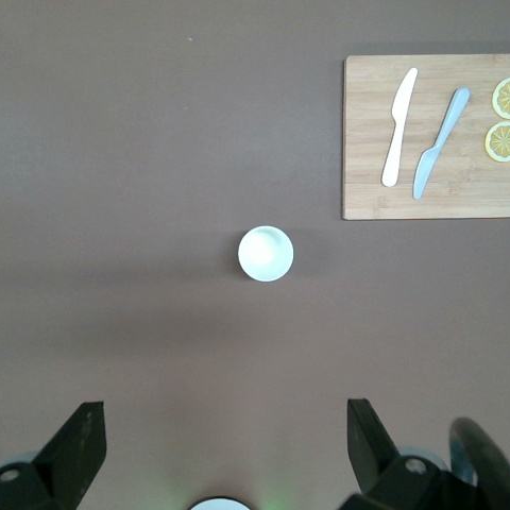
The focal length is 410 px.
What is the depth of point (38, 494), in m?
0.10
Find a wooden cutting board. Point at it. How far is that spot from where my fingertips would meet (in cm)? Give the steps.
Where the fingertips would meet: pixel (226, 406), depth ~ 16.4 cm
Wooden cutting board: pixel (453, 136), depth ~ 61.6 cm
Ahead = object depth - fingertip depth = 61.6 - 16.4 = 45.2 cm
Right of the fingertips ~ 31.2 cm
Down from the fingertips ~ -24.1 cm
Total distance = sqrt(ahead**2 + right**2 + down**2) = sqrt(45.2**2 + 31.2**2 + (-24.1)**2) = 60.0 cm
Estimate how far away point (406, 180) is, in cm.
62.4
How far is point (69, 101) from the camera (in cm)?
61.4
